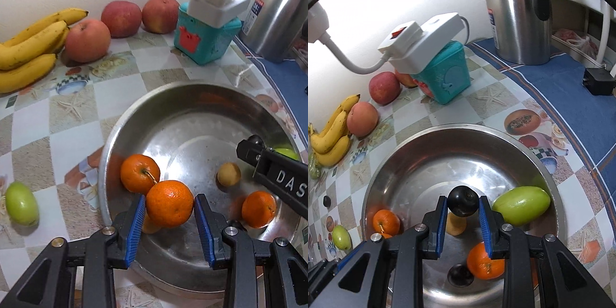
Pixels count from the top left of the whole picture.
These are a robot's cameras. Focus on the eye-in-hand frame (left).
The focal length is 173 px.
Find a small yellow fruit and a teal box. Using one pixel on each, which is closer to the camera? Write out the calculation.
Small yellow fruit: pixel (228, 173), depth ~ 16.4 cm
Teal box: pixel (201, 36), depth ~ 19.5 cm
Depths: 16.4 < 19.5
Answer: small yellow fruit
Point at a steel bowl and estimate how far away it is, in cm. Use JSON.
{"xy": [136, 123], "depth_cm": 16.7}
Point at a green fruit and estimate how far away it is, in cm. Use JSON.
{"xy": [22, 203], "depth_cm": 11.7}
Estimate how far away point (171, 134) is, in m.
0.191
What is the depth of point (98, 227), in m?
0.149
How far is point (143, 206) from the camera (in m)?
0.109
